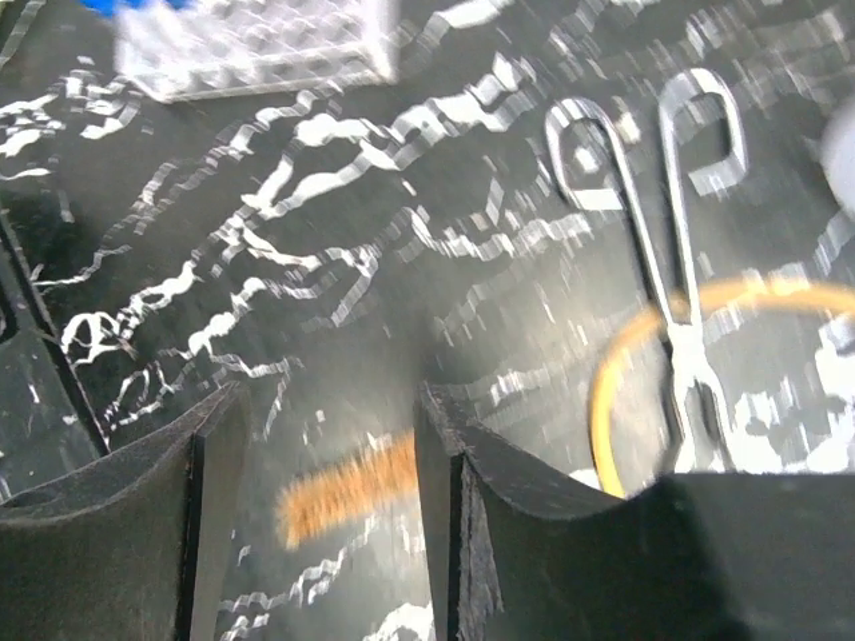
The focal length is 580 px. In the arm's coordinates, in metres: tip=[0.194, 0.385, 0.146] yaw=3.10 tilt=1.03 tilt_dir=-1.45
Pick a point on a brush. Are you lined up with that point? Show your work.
Brush: at (331, 497)
Where the gripper would land if it went straight down: (411, 397)
Error right in the image ≈ -0.039 m
Error up in the image ≈ -0.048 m
Image right, in the arm's axes = (cos(yaw), sin(yaw)) = (cos(3.10), sin(3.10)) = (-0.999, 0.042)
Image up, in the arm's axes = (-sin(yaw), cos(yaw)) = (-0.042, -0.999)
Move = error right · image right + error up · image up = -0.039 · (-0.999, 0.042) + (-0.048) · (-0.042, -0.999) = (0.041, 0.046) m
Goal = tip + move = (0.194, 0.385) + (0.041, 0.046) = (0.235, 0.431) m
Distance to move = √(0.041² + 0.046²) = 0.062 m
Lined up (within 0.02 m)? 0.062 ≥ 0.02, so no
